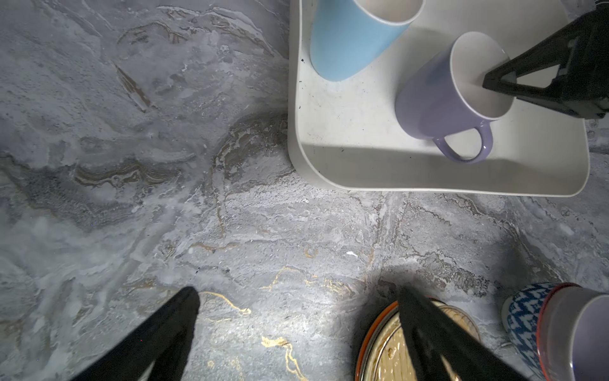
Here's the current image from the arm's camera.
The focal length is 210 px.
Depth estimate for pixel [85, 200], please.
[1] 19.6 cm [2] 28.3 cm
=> [1] 19.6 cm
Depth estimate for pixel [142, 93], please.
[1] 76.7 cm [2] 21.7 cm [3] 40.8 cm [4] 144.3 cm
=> [2] 21.7 cm
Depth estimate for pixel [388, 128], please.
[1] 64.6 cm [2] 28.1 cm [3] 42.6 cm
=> [2] 28.1 cm
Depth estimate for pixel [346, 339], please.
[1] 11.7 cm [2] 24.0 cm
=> [2] 24.0 cm
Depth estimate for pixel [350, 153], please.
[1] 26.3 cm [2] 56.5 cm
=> [1] 26.3 cm
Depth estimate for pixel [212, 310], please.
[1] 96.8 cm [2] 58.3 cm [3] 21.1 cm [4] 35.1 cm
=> [3] 21.1 cm
